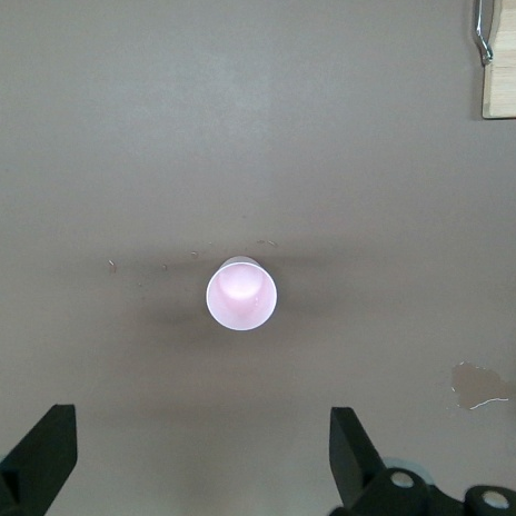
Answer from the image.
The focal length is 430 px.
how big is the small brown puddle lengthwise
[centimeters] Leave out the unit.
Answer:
8.0
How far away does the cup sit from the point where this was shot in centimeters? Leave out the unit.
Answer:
54.7
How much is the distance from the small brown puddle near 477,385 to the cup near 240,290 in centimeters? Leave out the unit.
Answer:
35.1
